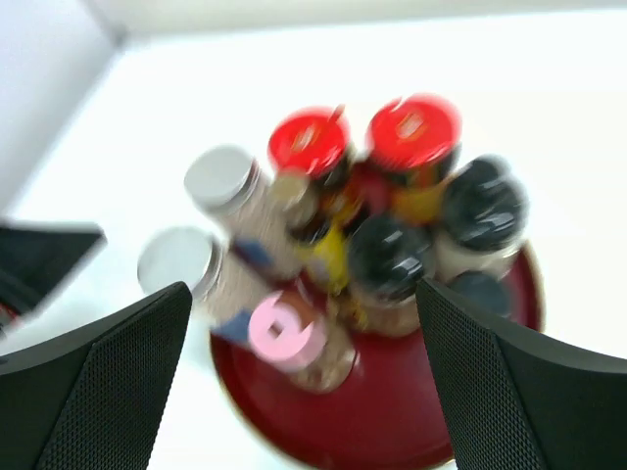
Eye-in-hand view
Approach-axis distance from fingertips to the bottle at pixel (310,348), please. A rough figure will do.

Approximately 3 cm.

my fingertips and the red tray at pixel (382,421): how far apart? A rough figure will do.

22 cm.

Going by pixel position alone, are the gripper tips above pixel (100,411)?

Yes.

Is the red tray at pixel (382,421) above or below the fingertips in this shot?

Below.

